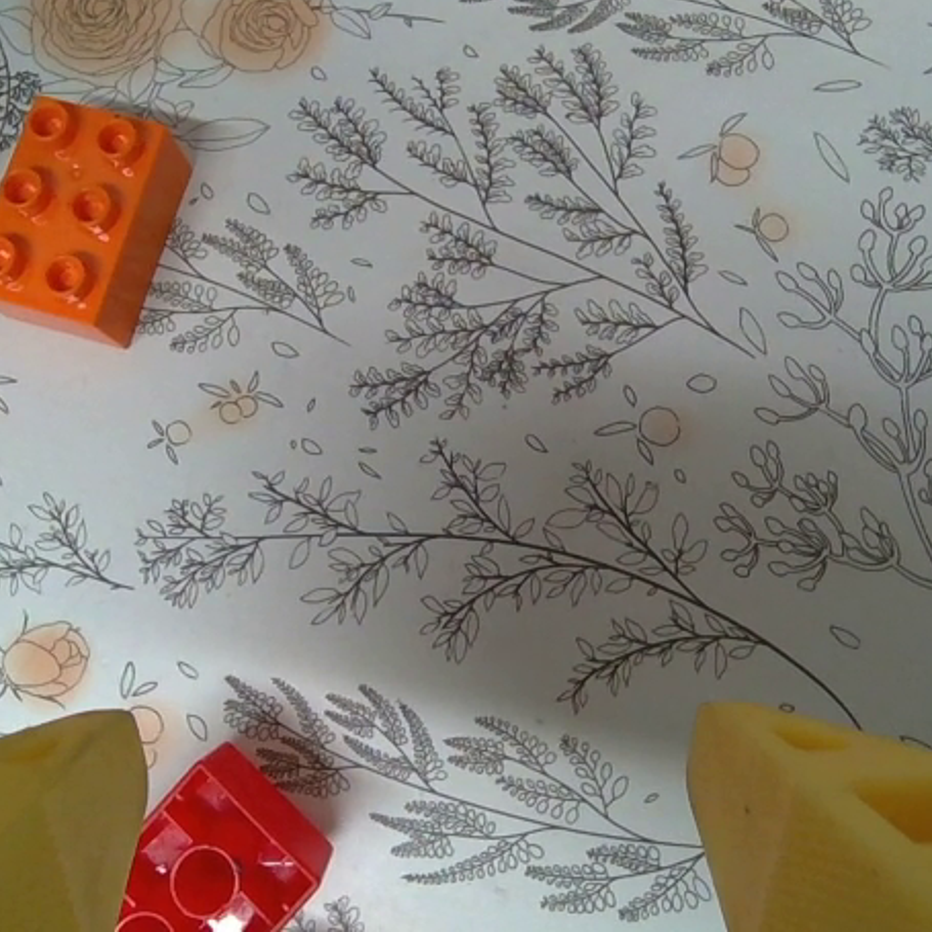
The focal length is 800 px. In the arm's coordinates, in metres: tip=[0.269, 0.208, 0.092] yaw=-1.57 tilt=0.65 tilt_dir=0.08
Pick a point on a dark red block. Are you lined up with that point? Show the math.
Dark red block: at (230, 859)
Spot straight below the gripper: (435, 683)
Error right in the image ≈ -0.038 m
Error up in the image ≈ -0.029 m
Image right, in the arm's axes = (cos(yaw), sin(yaw)) = (cos(-1.57), sin(-1.57)) = (0.001, -1.000)
Image up, in the arm's axes = (-sin(yaw), cos(yaw)) = (1.000, 0.001)
Move = error right × image right + error up × image up = -0.038 × (0.001, -1.000) + (-0.029) × (1.000, 0.001) = (-0.029, 0.038) m
Goal = tip + move = (0.269, 0.208) + (-0.029, 0.038) = (0.240, 0.246) m
Distance to move = √((-0.029)² + 0.038²) = 0.048 m
Lined up (within 0.02 m)? 0.048 ≥ 0.02, so no
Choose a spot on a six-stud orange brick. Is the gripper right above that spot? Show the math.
Six-stud orange brick: at (95, 183)
Spot straight below the gripper: (435, 683)
Error right in the image ≈ -0.071 m
Error up in the image ≈ 0.107 m
Image right, in the arm's axes = (cos(yaw), sin(yaw)) = (cos(-1.57), sin(-1.57)) = (0.001, -1.000)
Image up, in the arm's axes = (-sin(yaw), cos(yaw)) = (1.000, 0.001)
Move = error right × image right + error up × image up = -0.071 × (0.001, -1.000) + 0.107 × (1.000, 0.001) = (0.107, 0.071) m
Goal = tip + move = (0.269, 0.208) + (0.107, 0.071) = (0.376, 0.279) m
Distance to move = √(0.107² + 0.071²) = 0.128 m
Lined up (within 0.02 m)? 0.128 ≥ 0.02, so no
